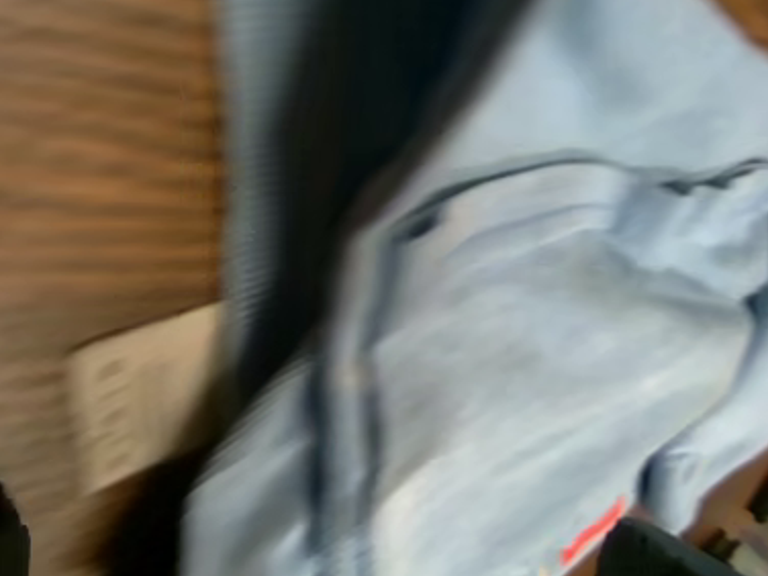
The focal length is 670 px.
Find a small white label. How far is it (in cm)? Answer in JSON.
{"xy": [144, 374], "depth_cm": 9.8}
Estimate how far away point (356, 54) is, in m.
0.096
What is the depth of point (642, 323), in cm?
15.6
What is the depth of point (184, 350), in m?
0.101
